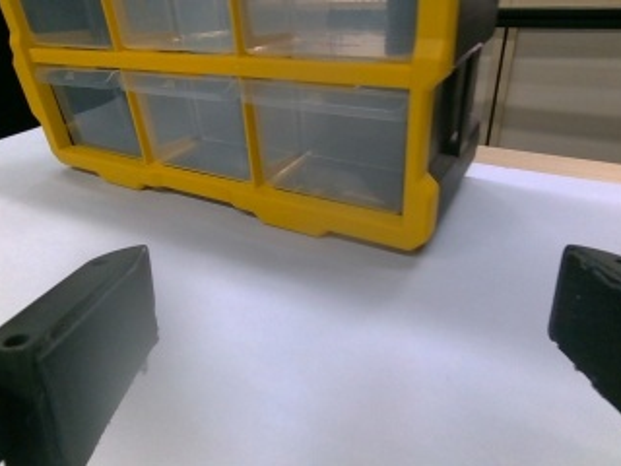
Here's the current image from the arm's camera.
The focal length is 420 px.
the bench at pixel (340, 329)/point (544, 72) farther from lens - point (544, 72)
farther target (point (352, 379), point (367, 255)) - point (367, 255)
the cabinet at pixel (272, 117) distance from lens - 29.2 cm
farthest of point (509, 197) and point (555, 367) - point (509, 197)
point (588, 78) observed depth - 101.2 cm
